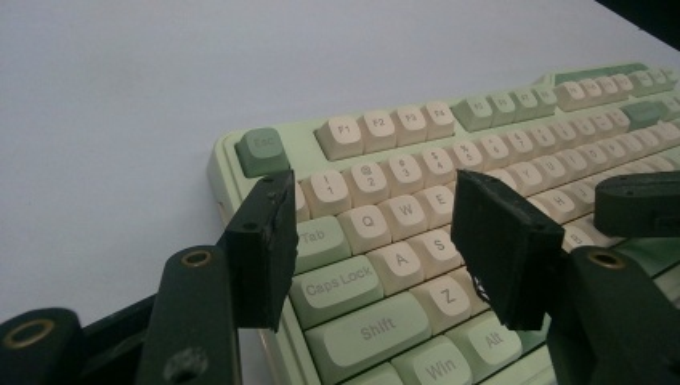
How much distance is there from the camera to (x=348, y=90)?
9.65 inches

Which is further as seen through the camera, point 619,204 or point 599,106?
point 599,106

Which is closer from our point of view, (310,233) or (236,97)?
(310,233)

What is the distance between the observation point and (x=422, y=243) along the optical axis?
0.445 ft

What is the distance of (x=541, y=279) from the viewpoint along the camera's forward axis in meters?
0.072

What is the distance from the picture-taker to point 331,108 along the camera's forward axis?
9.04 inches

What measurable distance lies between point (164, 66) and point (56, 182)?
103mm

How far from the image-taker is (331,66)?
261 millimetres

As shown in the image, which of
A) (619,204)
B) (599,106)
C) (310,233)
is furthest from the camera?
(599,106)

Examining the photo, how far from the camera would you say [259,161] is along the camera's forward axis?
0.140m

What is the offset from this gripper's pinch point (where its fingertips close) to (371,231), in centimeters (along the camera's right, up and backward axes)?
(0.2, -0.9, -2.1)

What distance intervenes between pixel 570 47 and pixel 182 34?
15.20 inches

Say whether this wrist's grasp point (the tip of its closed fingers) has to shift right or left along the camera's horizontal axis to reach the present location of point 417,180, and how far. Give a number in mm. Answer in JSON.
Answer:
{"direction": "right", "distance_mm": 24}

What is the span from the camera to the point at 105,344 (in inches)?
2.41

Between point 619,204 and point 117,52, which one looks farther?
point 117,52

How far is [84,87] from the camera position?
199 mm

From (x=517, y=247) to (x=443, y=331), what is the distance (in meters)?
0.060

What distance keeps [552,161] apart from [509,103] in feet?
0.135

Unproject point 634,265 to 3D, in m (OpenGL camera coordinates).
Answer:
(0.056, -0.014, -0.065)

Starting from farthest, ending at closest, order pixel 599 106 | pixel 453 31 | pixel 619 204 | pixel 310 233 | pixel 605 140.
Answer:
pixel 453 31, pixel 599 106, pixel 605 140, pixel 619 204, pixel 310 233

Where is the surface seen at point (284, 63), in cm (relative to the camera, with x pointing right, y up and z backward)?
(-3.9, 9.3, -25.2)

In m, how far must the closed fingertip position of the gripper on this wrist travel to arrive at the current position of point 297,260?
0.031

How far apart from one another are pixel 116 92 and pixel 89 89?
0.015 meters

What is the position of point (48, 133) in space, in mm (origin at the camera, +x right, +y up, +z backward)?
(-146, 29, -174)

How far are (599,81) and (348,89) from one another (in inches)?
6.78

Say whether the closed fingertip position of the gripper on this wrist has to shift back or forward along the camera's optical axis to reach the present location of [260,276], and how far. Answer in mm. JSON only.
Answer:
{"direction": "back", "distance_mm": 41}

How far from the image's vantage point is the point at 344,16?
1.035 feet
